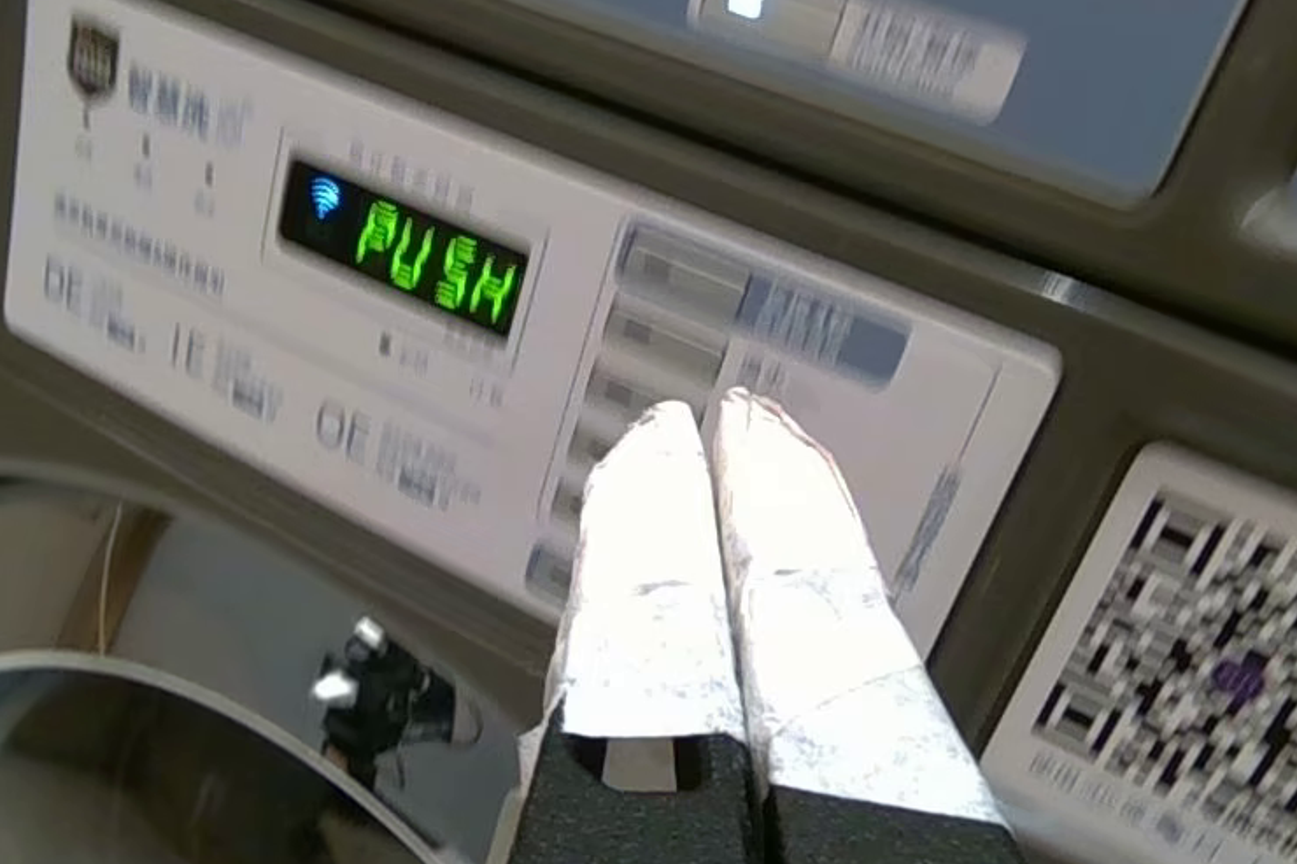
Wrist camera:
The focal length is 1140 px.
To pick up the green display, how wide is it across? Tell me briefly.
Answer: 2.1 cm
